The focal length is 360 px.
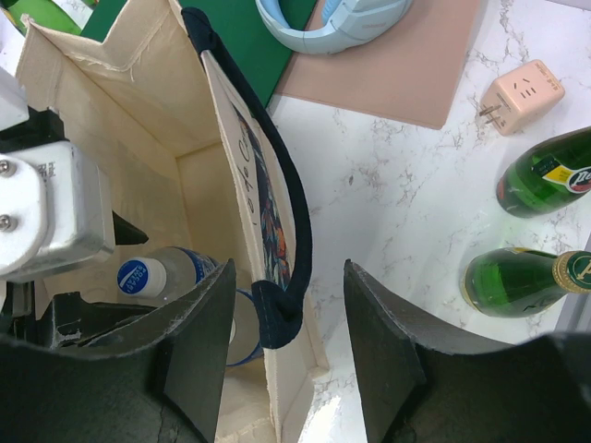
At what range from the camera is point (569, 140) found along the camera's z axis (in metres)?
0.314

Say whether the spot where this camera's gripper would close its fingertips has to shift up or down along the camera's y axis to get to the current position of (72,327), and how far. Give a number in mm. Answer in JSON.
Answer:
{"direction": "down", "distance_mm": 27}

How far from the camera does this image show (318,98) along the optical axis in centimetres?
50.1

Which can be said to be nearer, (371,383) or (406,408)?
(406,408)

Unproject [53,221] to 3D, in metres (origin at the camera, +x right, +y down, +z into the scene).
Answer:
(-0.085, 0.000, 0.127)

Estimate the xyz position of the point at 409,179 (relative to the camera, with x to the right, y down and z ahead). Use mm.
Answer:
(147, -55, 458)

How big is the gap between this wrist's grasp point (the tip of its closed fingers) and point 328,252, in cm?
30.7

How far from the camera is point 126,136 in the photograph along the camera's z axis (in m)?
0.378

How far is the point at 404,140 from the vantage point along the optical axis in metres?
0.471

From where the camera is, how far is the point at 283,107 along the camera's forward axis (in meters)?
0.508

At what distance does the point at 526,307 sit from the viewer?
303 millimetres

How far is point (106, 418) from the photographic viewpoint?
0.054 meters

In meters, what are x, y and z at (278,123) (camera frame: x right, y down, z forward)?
(-0.022, -0.139, 0.504)

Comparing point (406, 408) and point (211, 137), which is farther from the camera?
point (211, 137)

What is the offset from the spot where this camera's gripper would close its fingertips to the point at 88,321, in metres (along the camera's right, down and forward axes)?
(-0.102, 0.030, 0.032)

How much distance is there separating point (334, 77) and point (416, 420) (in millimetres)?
497

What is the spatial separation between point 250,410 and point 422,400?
19.8cm

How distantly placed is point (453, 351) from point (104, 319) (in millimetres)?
197

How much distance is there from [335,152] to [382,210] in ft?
0.329

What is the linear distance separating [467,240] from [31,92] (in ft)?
1.485

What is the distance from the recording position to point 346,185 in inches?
18.46

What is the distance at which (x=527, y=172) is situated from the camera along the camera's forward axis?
0.353m

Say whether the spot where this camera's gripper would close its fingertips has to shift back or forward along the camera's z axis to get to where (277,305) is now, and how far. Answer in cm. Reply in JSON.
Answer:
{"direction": "forward", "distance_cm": 4.9}

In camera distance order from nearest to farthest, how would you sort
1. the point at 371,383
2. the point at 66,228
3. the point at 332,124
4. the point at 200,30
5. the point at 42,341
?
the point at 371,383 < the point at 66,228 < the point at 42,341 < the point at 200,30 < the point at 332,124

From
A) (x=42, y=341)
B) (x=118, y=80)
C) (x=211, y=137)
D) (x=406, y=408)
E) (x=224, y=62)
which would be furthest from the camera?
(x=211, y=137)

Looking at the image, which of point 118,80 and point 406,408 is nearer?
point 406,408

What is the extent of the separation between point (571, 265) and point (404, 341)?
233 mm
